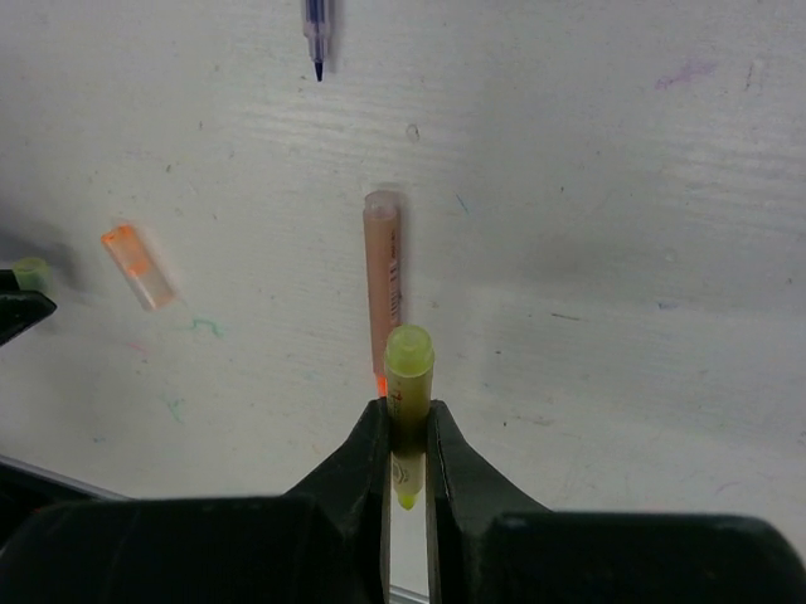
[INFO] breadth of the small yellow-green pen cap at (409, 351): 1 cm.
